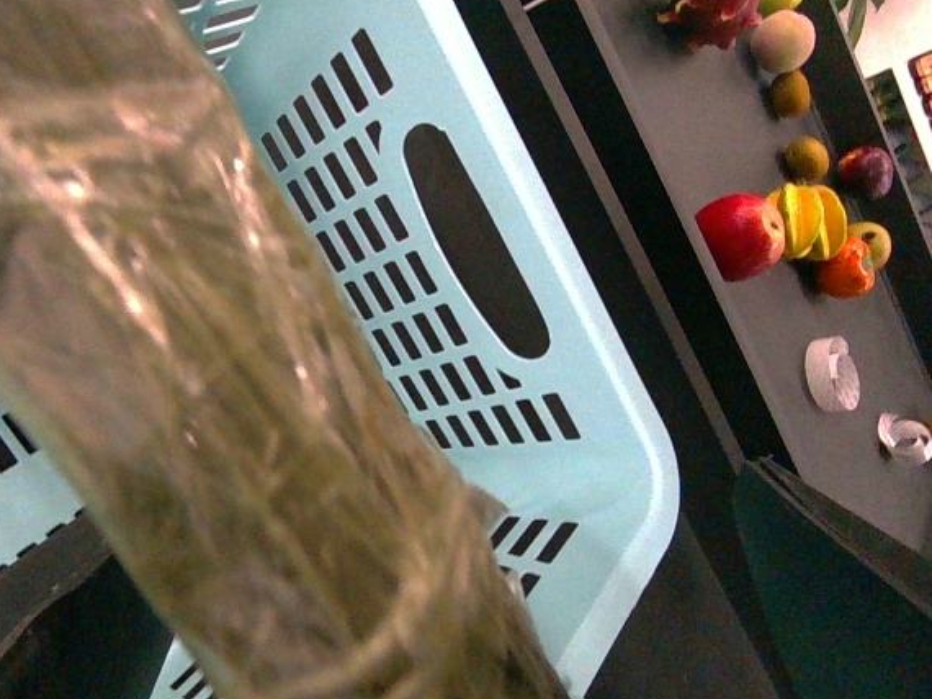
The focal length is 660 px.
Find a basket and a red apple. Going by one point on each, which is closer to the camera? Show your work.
Basket: at (345, 54), depth ≈ 25.5 cm
Red apple: at (741, 226), depth ≈ 69.0 cm
Comparison: 25.5 < 69.0
Answer: basket
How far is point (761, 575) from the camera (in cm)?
9.6
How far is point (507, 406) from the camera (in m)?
0.303
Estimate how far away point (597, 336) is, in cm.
26.2
